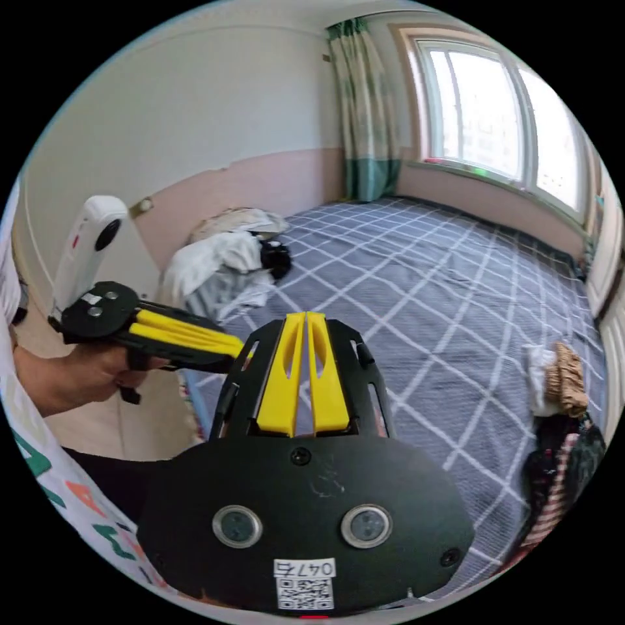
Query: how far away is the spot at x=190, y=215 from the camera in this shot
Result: Roughly 111.8cm
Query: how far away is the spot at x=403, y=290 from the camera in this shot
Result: Roughly 64.6cm
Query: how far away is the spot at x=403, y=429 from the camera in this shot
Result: Roughly 34.1cm
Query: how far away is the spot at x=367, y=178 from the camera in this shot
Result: Roughly 144.5cm
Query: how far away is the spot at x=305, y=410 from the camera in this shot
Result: Roughly 37.2cm
